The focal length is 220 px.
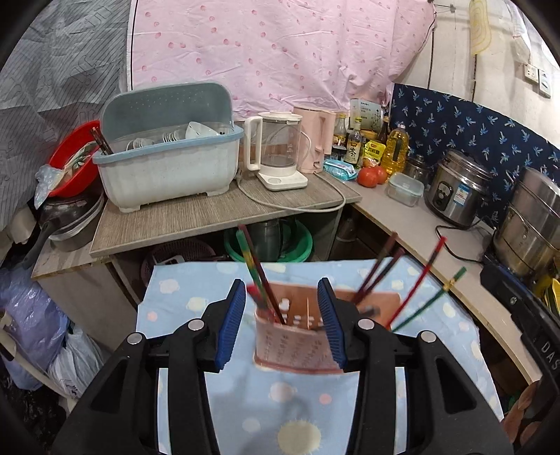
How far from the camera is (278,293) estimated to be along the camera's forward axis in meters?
0.27

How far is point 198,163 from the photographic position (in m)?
0.49

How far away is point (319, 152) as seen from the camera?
0.74 metres

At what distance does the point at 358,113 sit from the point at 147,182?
1.02 metres

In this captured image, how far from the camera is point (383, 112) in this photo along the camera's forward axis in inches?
41.30

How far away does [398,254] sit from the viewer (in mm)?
229

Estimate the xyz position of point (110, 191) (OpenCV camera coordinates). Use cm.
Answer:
(-42.9, -8.9, 41.4)

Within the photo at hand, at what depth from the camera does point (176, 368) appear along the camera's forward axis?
5.2 cm

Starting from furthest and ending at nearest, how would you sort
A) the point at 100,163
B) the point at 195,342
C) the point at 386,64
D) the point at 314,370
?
the point at 386,64 → the point at 100,163 → the point at 314,370 → the point at 195,342

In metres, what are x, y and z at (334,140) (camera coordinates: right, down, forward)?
(0.270, -0.429, 0.988)

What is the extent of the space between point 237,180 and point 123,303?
0.56 meters

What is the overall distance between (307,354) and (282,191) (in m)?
0.48

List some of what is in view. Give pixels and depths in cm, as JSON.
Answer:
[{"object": "dark sauce bottle", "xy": [352, 150], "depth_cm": 93.4}]

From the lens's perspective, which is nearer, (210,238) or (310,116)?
(310,116)

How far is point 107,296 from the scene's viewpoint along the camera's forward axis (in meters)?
0.49

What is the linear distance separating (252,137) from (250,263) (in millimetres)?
491

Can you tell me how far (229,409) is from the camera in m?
0.22

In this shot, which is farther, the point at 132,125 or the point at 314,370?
the point at 132,125
